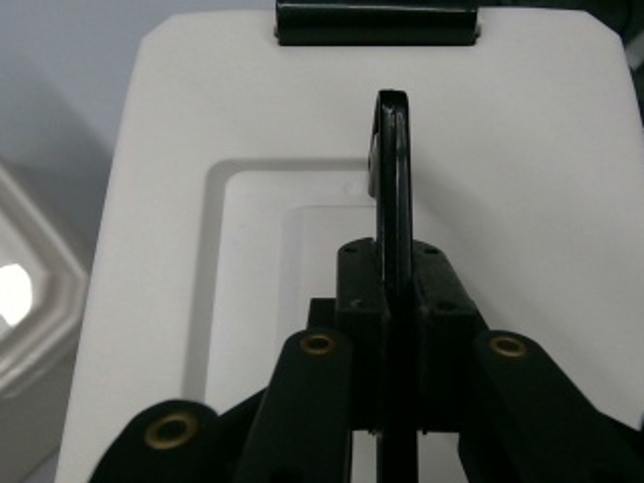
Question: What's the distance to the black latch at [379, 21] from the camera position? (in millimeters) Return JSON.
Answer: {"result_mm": 161}

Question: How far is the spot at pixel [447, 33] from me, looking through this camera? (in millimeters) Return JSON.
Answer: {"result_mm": 162}

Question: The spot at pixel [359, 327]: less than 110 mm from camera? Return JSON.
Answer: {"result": true}

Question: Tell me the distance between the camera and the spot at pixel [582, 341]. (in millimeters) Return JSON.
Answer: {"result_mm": 112}

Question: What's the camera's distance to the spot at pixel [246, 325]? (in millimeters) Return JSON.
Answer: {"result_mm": 130}

